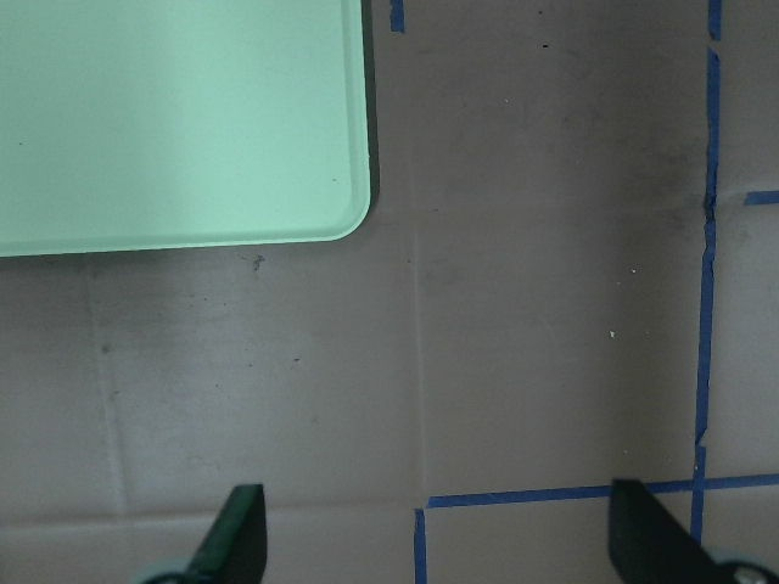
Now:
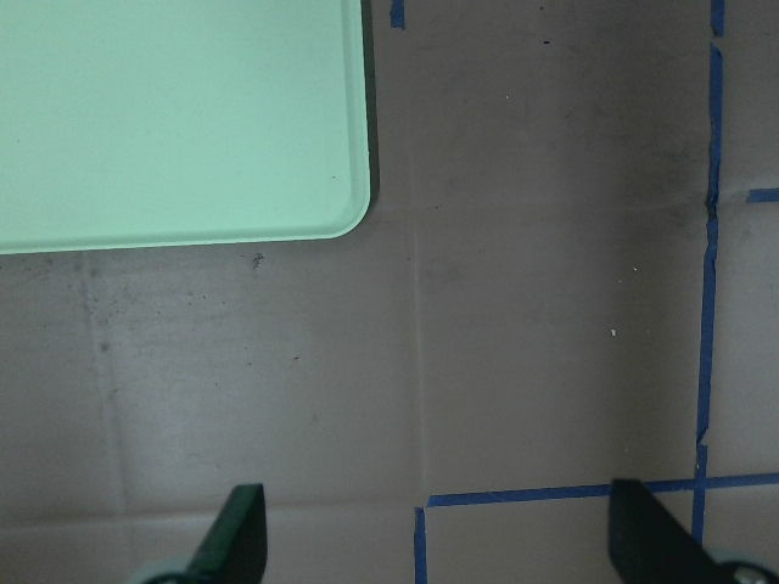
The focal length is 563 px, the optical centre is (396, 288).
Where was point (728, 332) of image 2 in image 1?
[726, 334]
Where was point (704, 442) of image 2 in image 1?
[702, 443]
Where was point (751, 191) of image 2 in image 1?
[749, 194]
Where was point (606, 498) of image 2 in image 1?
[606, 499]
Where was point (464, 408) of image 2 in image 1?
[463, 409]
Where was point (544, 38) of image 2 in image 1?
[543, 42]
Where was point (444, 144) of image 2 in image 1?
[444, 146]
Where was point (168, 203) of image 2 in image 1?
[169, 206]
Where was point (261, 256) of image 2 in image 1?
[262, 258]
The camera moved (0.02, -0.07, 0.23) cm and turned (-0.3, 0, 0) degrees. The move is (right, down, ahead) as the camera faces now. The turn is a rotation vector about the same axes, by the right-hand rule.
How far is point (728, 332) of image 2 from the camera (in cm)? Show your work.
Match in image 1: (726, 334)
Lens distortion: small
Corrected for the turn = (726, 334) rotated by (0.3, 0, 0) degrees = (726, 331)
Parallax in x = 726 - 728 = -2 px, too small to triangulate
Estimated depth: about 45.4 cm
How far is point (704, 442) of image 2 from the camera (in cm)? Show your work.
Match in image 1: (702, 443)
Lens distortion: small
Corrected for the turn = (702, 443) rotated by (0.3, 0, 0) degrees = (702, 440)
Parallax in x = 702 - 704 = -2 px, too small to triangulate
Estimated depth: about 46.9 cm
